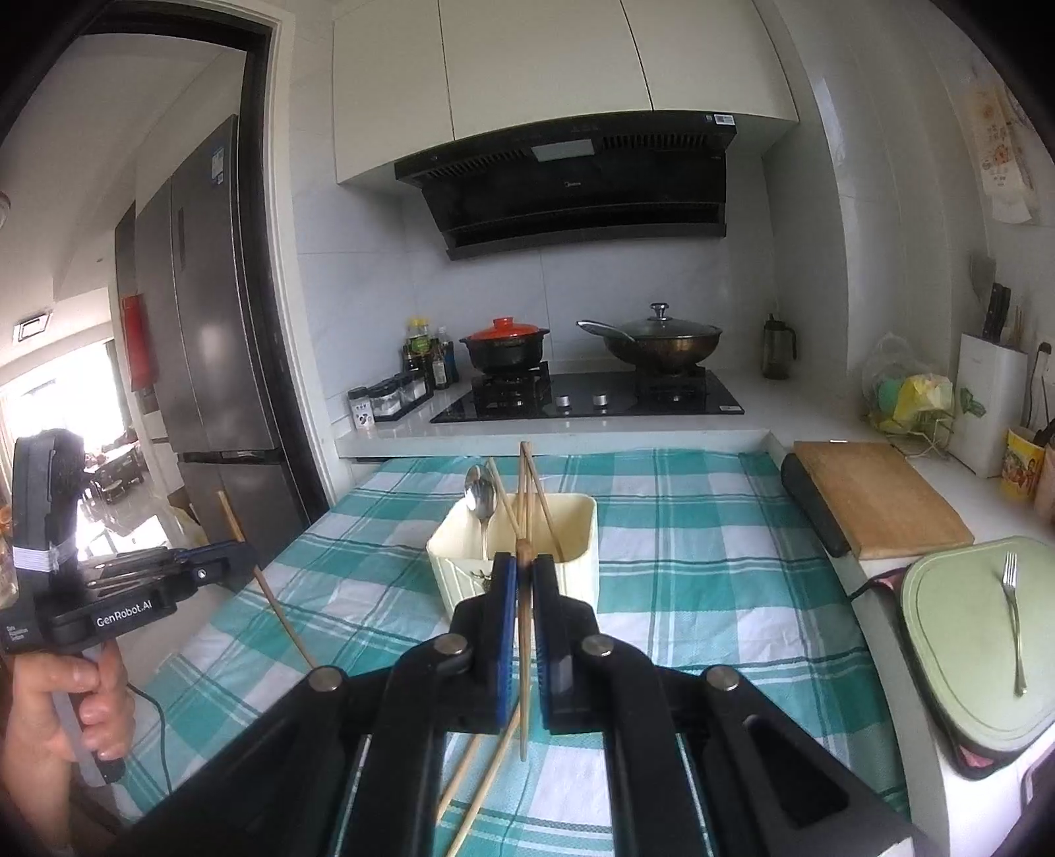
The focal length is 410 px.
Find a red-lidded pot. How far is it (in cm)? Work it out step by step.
Location: (511, 346)
Edge pixels: (467, 349), (542, 340)
Span in pixels = √((542 − 467)² + (349 − 340)²) = 76 px
Physical span ≈ 20.6 cm
Distance from the camera = focal length × physical span / span in pixels = 410 × 20.6 / 76 = 111.1 cm
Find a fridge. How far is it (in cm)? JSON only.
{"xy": [210, 388], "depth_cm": 100.5}
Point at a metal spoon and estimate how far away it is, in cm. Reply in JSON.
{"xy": [478, 486], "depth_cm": 46.7}
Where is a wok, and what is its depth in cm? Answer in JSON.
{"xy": [668, 346], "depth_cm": 86.7}
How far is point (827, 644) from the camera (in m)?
0.307
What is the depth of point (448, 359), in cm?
136.6
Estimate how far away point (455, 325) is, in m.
1.386
